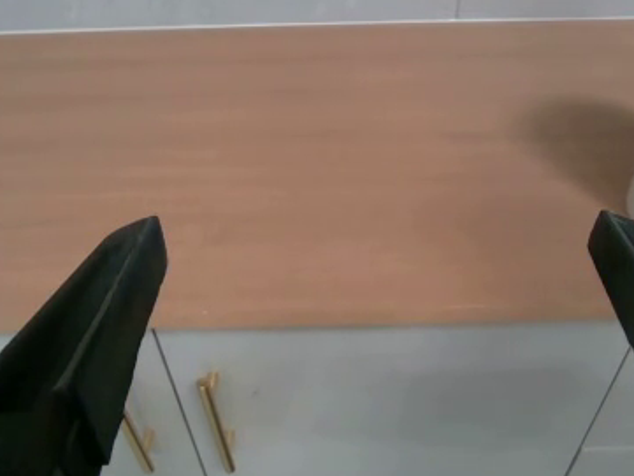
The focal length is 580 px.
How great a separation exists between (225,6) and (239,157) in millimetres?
373

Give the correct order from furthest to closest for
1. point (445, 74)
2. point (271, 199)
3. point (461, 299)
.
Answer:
point (445, 74) → point (271, 199) → point (461, 299)

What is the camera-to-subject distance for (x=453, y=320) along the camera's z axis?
0.419m

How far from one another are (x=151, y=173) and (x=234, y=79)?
214mm

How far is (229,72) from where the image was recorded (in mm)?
746

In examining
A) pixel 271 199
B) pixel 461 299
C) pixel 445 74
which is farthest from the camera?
pixel 445 74

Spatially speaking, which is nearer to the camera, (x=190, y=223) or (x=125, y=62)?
(x=190, y=223)

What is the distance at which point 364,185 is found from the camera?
1.797 feet

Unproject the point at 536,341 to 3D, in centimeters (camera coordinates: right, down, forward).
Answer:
(17.3, 8.1, 43.7)

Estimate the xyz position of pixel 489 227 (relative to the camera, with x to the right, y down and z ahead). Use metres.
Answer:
(0.151, -0.010, 0.494)

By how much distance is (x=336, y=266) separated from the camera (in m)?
0.465

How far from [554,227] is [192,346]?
32.2cm

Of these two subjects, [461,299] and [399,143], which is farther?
[399,143]

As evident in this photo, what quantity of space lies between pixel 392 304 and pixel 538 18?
0.645 meters

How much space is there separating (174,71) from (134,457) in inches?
18.84

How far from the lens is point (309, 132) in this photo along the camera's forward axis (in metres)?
0.624

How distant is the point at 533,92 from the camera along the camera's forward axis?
68.4cm

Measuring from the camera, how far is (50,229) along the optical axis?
1.699 ft

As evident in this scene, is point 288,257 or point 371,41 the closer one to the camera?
point 288,257

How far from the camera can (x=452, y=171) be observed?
560 millimetres

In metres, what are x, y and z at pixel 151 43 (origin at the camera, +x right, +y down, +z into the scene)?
(-0.239, -0.282, 0.837)

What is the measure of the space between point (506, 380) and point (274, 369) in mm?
200

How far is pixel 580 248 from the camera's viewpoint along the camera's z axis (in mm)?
471
